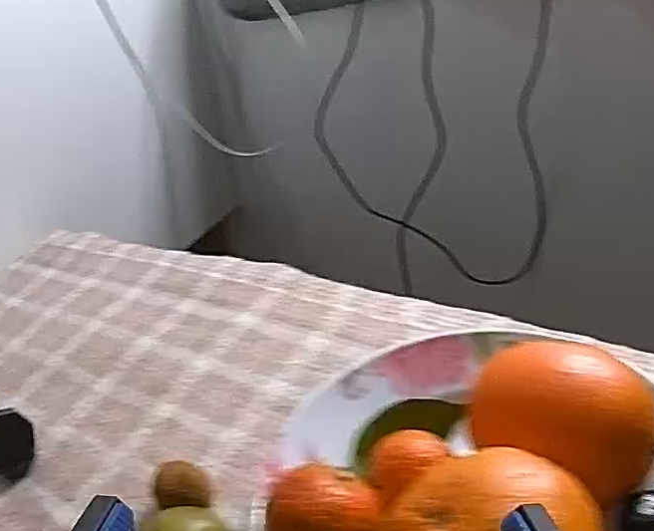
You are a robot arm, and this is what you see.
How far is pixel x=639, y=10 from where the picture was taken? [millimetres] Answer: It's about 435 millimetres away.
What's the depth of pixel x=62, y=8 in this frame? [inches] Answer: Pixel x=62, y=8 sits about 19.9 inches away.
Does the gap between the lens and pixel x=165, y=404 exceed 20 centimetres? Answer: Yes.
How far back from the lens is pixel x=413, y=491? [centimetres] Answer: That's 17.7 centimetres.
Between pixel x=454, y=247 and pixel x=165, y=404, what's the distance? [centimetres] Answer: Just about 41.0 centimetres.
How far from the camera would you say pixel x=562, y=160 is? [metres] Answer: 0.545 metres or so.
